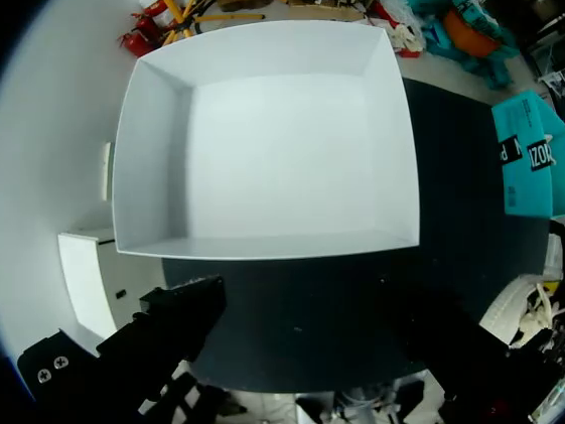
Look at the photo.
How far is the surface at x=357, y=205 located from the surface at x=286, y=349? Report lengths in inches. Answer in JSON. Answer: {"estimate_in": 12.1}
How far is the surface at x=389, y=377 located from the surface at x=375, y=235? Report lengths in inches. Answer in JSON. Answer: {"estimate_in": 14.9}
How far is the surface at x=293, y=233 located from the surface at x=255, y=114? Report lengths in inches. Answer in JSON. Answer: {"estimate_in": 8.5}
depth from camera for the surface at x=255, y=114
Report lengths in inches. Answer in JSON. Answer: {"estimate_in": 13.5}
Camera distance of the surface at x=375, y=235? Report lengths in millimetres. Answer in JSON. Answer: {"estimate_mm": 296}
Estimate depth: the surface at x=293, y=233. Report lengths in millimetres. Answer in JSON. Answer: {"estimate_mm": 349}
